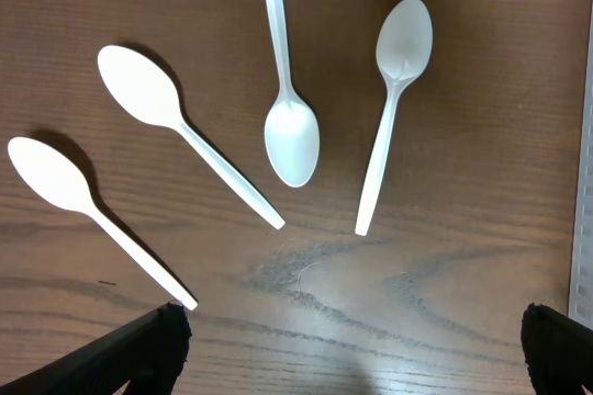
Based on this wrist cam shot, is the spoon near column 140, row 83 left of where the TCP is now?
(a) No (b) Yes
(b)
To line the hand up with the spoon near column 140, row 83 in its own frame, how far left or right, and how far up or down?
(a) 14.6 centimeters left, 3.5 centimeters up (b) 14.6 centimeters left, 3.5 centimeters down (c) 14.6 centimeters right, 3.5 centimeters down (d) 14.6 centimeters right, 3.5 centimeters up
(a)
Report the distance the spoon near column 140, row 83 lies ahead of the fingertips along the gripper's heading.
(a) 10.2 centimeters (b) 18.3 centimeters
(b)
